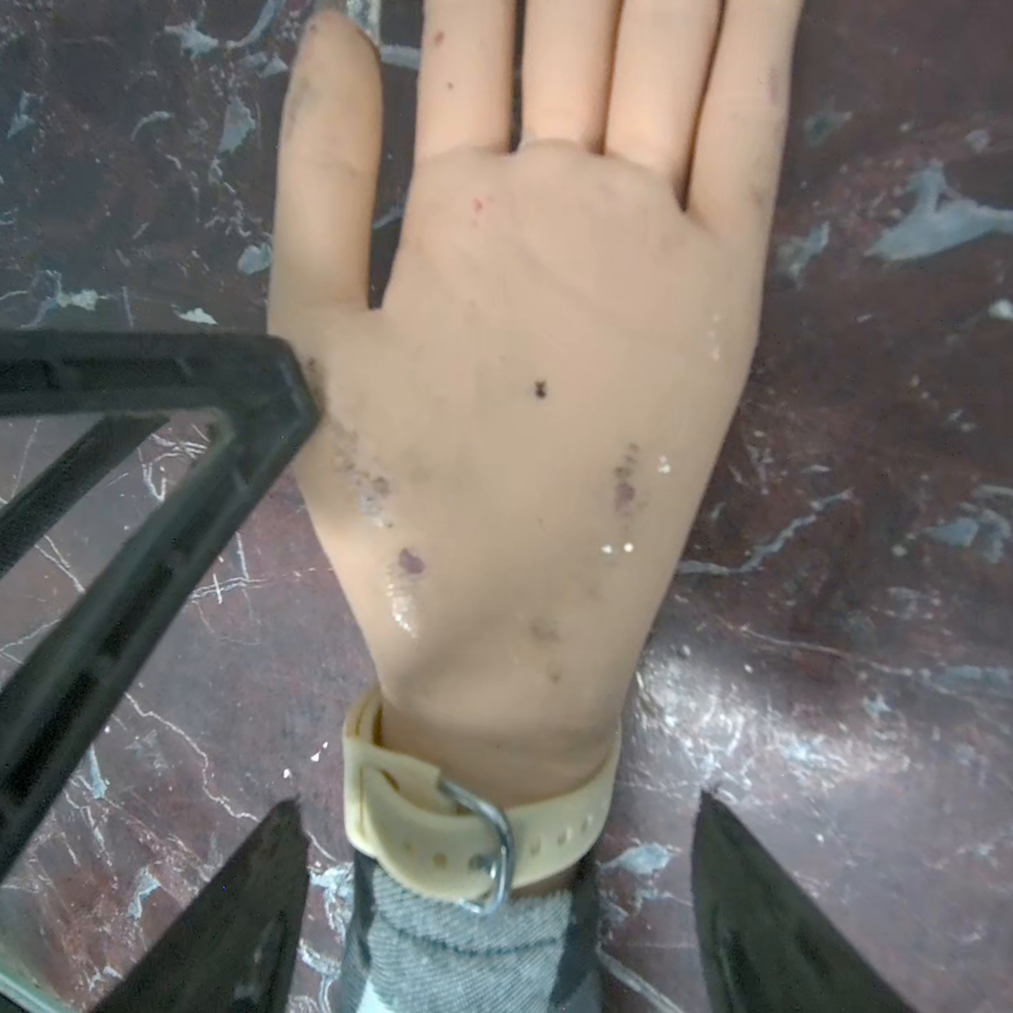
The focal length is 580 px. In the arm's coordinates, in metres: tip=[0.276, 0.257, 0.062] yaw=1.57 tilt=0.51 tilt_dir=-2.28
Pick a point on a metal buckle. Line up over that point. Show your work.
Metal buckle: pixel (454, 792)
Where the gripper would land: (506, 818)
Offset right in the image ≈ -0.009 m
Offset up in the image ≈ 0.003 m
Image right, in the arm's axes = (cos(yaw), sin(yaw)) = (cos(1.57), sin(1.57)) = (0.001, 1.000)
Image up, in the arm's axes = (-sin(yaw), cos(yaw)) = (-1.000, 0.001)
Move = offset right * image right + offset up * image up = -0.009 * (0.001, 1.000) + 0.003 * (-1.000, 0.001) = (-0.003, -0.009) m
New position = tip + move = (0.276, 0.257) + (-0.003, -0.009) = (0.273, 0.248) m
Length of the move = sqrt((-0.003)^2 + (-0.009)^2) = 0.009 m
Already lined up (within 0.02 m)? 0.009 < 0.02, so yes
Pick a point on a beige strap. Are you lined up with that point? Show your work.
Beige strap: pixel (432, 842)
Where the gripper would land: (506, 818)
Offset right in the image ≈ -0.011 m
Offset up in the image ≈ -0.004 m
Image right, in the arm's axes = (cos(yaw), sin(yaw)) = (cos(1.57), sin(1.57)) = (0.001, 1.000)
Image up, in the arm's axes = (-sin(yaw), cos(yaw)) = (-1.000, 0.001)
Move = offset right * image right + offset up * image up = -0.011 * (0.001, 1.000) + (-0.004) * (-1.000, 0.001) = (0.004, -0.011) m
New position = tip + move = (0.276, 0.257) + (0.004, -0.011) = (0.280, 0.246) m
Length of the move = sqrt(0.004^2 + (-0.011)^2) = 0.012 m
Lined up (within 0.02 m)? 0.012 < 0.02, so yes
